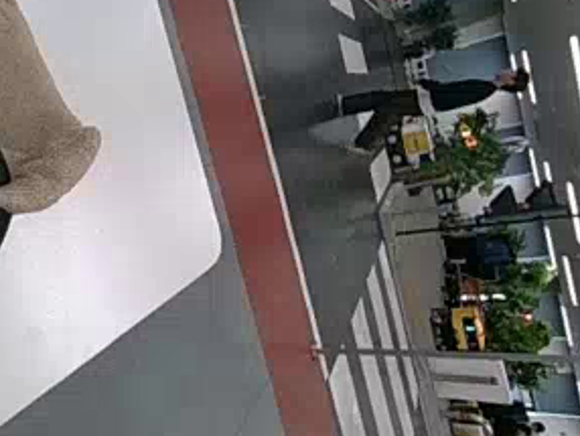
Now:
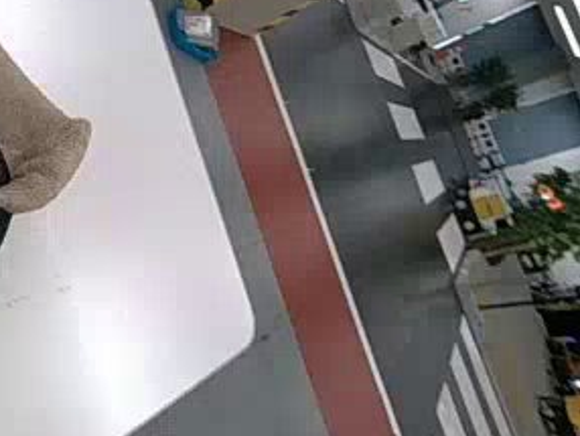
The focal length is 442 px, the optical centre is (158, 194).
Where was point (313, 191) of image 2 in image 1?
[262, 119]
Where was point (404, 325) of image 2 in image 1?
[332, 247]
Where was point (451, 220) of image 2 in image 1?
[382, 153]
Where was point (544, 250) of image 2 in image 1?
[456, 184]
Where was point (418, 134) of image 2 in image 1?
[363, 69]
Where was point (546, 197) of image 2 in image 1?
[465, 135]
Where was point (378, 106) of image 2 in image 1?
[329, 38]
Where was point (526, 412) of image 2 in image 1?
[420, 320]
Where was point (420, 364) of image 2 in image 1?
[342, 281]
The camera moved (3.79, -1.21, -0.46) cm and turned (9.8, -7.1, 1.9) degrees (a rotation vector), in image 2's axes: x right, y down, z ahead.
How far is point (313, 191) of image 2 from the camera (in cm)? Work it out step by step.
In image 1: (262, 119)
Lens distortion: small
Without the rotation = (262, 119) rotated by (-9.8, 7.1, -1.9) degrees = (319, 190)
Parallax in x = 319 - 313 = 6 px, too small to triangulate
Estimated depth ≈ 302.8 cm
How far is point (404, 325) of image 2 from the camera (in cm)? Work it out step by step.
In image 1: (332, 247)
Lens distortion: small
Without the rotation = (332, 247) rotated by (-9.8, 7.1, -1.9) degrees = (410, 325)
Parallax in x = 410 - 404 = 6 px, too small to triangulate
Estimated depth ≈ 361.8 cm
